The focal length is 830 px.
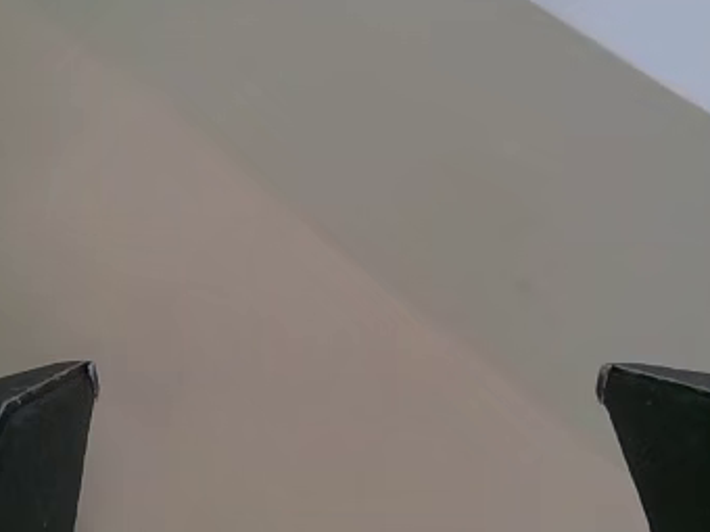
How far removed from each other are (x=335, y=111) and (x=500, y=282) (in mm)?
131

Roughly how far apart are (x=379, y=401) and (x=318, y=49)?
0.255 meters

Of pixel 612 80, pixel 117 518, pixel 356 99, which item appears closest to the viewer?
pixel 117 518

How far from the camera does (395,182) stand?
1.383ft

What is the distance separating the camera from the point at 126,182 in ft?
1.127

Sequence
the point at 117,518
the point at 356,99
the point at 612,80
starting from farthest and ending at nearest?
the point at 612,80
the point at 356,99
the point at 117,518

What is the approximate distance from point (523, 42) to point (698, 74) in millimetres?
120

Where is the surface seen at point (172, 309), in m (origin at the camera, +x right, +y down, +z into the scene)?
(-0.068, 0.016, 0.304)

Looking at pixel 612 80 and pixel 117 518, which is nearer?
pixel 117 518

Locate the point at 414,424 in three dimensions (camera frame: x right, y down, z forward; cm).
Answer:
(2.2, 6.0, 31.1)

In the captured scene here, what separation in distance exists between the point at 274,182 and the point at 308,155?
1.31 inches

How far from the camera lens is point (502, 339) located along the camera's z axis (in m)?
0.368

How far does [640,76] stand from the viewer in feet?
2.101

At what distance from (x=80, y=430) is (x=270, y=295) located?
0.235 m

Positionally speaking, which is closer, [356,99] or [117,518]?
[117,518]

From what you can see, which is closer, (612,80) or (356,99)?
(356,99)

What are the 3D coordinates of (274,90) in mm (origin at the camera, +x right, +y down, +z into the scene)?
(-43, -92, 438)

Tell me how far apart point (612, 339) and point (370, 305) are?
0.415 feet

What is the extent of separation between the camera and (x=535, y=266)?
1.369 ft

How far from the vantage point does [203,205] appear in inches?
13.86

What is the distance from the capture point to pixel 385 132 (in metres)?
0.451

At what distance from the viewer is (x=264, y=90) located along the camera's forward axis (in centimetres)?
43.5

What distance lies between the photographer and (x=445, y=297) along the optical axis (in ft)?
1.223
